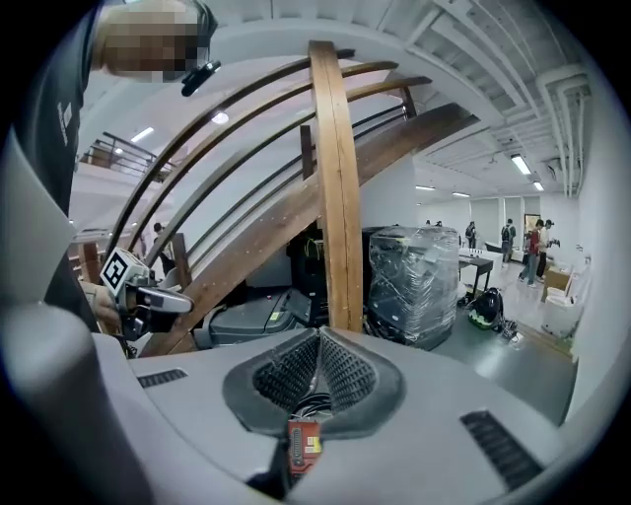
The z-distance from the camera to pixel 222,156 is 170.7 centimeters.
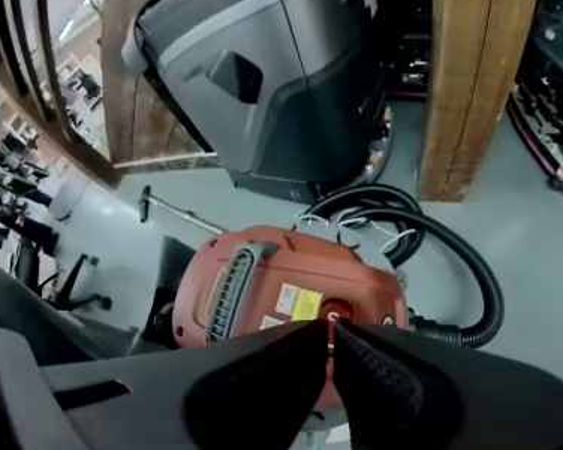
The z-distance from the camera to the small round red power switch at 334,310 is 23.1 centimeters.
